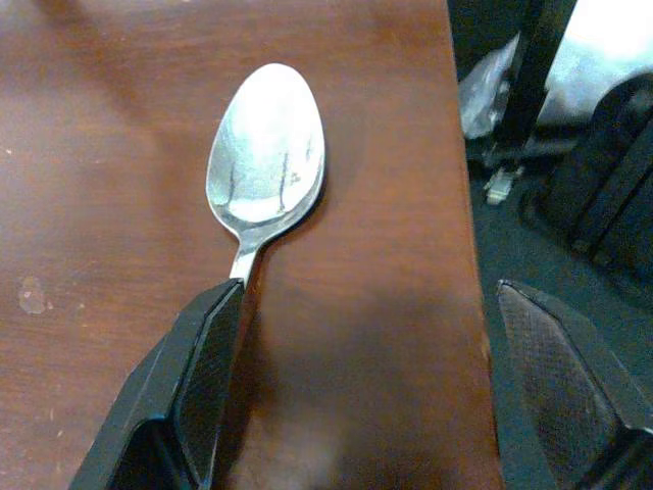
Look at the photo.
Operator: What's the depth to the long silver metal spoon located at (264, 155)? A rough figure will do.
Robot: approx. 14 cm
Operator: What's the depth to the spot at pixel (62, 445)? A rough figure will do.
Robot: approx. 11 cm
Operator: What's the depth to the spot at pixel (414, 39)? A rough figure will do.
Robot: approx. 18 cm
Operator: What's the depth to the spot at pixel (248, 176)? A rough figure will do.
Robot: approx. 14 cm
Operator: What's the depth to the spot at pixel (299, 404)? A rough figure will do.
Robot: approx. 11 cm
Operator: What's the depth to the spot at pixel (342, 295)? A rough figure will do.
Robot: approx. 12 cm
